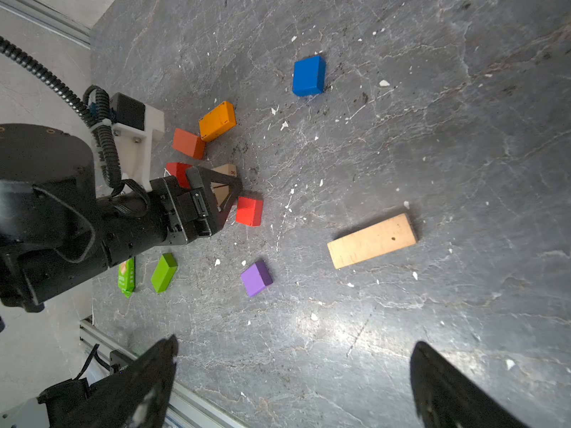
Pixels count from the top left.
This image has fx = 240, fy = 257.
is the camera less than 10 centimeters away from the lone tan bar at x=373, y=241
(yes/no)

no

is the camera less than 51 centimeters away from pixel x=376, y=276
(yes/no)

yes

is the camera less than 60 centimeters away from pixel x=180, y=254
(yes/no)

yes

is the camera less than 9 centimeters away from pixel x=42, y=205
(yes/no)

no

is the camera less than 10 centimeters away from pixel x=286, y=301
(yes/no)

no

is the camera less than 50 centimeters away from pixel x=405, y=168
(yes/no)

yes

